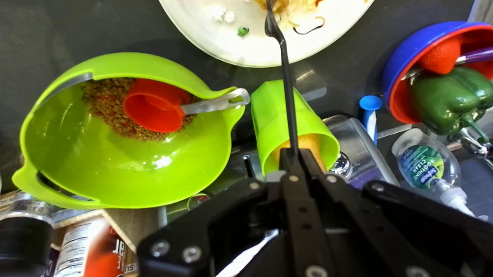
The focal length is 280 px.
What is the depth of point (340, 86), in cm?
38.4
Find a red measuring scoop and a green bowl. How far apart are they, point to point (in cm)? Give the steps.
Red measuring scoop: at (154, 105), depth: about 32.2 cm
Green bowl: at (185, 165), depth: about 34.7 cm
Offset across the image: about 7.6 cm
Depth offset = 34.7 - 32.2 = 2.5 cm
Straight-line distance = sqrt(offset across the image^2 + depth offset^2) = sqrt(7.6^2 + 2.5^2) = 8.0 cm
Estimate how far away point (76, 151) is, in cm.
30.7
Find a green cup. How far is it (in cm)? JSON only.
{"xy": [271, 111], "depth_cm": 30.9}
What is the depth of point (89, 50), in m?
0.28
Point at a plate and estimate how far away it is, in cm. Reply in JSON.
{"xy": [250, 54], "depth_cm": 29.9}
